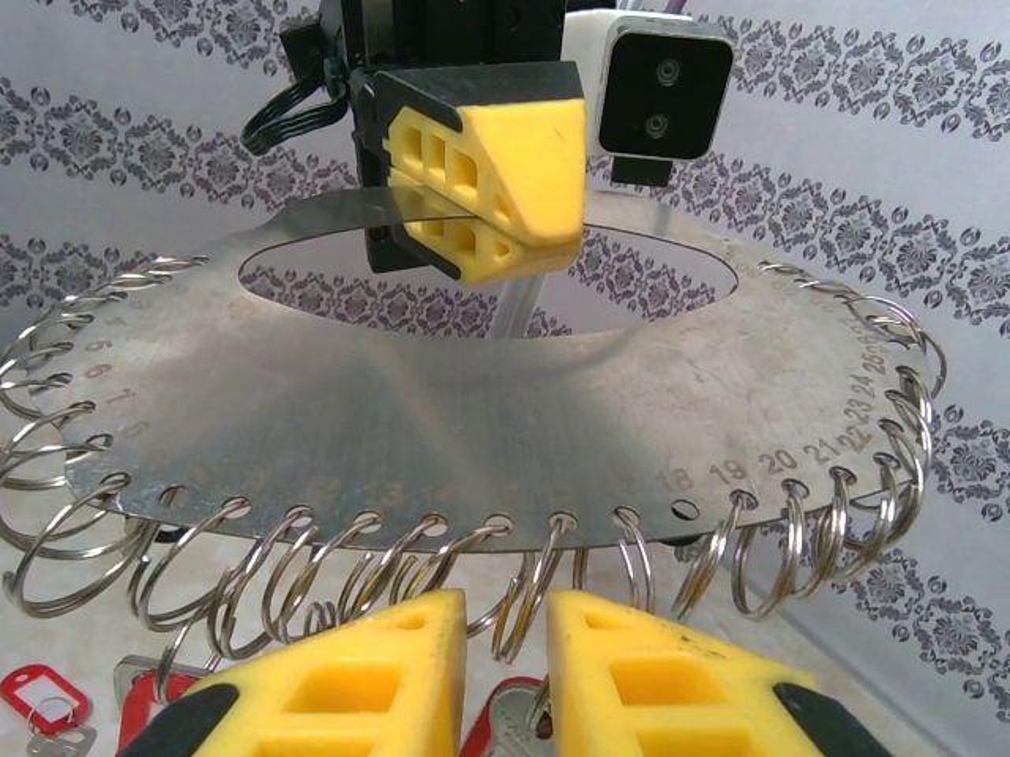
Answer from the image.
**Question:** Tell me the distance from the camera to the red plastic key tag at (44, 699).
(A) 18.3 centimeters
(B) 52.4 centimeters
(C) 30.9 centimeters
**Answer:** (C) 30.9 centimeters

